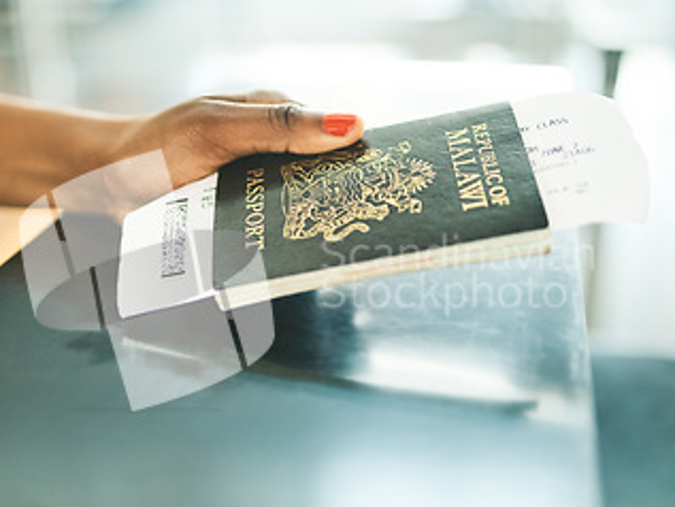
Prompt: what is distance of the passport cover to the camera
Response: Estimated at 38.5cm.

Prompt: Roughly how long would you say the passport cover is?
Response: Roughly 12.0cm.

